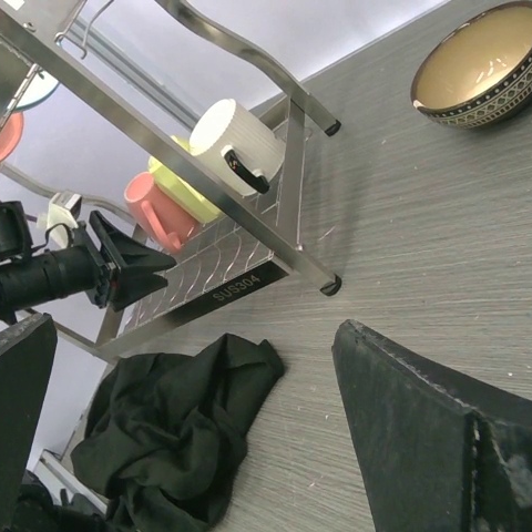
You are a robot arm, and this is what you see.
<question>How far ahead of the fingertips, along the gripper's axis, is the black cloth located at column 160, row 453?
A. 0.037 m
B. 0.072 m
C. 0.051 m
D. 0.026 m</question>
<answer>B.</answer>
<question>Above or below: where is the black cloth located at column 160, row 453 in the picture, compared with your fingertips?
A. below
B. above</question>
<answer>A.</answer>
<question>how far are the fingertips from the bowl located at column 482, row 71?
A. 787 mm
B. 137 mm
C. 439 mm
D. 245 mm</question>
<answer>C.</answer>
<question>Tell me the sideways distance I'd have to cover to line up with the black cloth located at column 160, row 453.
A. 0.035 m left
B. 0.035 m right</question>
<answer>A.</answer>
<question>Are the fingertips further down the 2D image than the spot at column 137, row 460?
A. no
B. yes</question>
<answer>A.</answer>
